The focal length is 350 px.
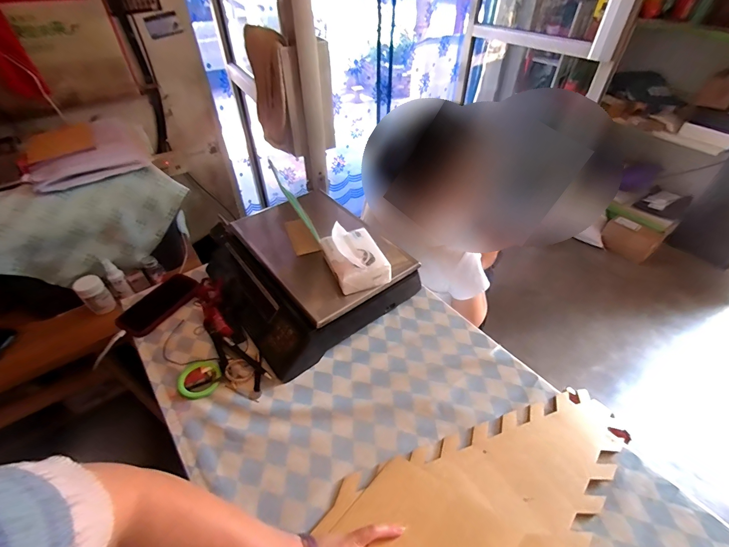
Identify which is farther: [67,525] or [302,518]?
[302,518]

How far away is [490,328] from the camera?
1.67 metres

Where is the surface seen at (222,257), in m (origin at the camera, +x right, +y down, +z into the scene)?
(-0.303, -0.034, 0.752)

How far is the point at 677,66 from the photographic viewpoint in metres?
1.77

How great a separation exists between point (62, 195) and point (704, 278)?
2991 mm

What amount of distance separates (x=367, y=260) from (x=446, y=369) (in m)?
0.23

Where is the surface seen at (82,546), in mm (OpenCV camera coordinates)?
(-196, 190, 244)

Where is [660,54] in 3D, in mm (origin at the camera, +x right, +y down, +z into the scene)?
(1506, -1113, 1784)

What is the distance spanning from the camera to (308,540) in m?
0.41

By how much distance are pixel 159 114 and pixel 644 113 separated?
2.46m

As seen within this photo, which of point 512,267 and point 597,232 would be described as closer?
point 512,267

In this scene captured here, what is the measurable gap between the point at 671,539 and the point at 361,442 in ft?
1.35

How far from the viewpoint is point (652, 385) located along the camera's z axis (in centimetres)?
207.4

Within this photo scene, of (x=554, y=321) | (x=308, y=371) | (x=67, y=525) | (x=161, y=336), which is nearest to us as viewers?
(x=67, y=525)

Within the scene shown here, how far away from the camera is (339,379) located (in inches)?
23.63

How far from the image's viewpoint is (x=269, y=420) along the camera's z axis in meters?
0.56

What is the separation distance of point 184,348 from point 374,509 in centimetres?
43.3

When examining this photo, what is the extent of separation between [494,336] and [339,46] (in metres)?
1.55

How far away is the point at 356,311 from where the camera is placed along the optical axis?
609mm

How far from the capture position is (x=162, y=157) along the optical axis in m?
1.26

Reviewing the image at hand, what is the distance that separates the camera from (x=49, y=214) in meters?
0.80

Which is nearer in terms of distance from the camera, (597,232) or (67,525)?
(67,525)

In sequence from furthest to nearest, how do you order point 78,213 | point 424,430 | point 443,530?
point 78,213 > point 424,430 > point 443,530
